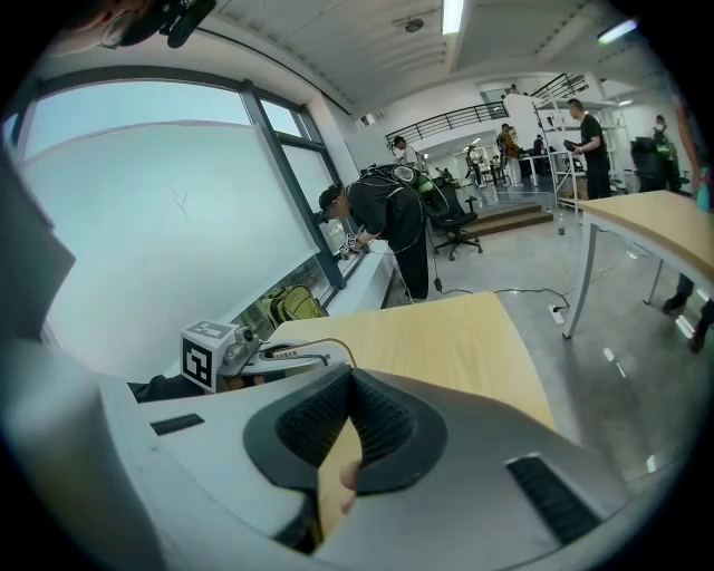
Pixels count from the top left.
farther item, pixel (307, 354) vs pixel (198, 292): pixel (198, 292)
closest between pixel (462, 307) and pixel (298, 247): pixel (462, 307)
sensor-to-pixel (421, 262) distance (inches): 52.3
range to pixel (312, 162) (inches): 62.8
pixel (259, 281) distance to camera (inches): 37.5
dist pixel (307, 354) to pixel (259, 281) (inches): 35.6
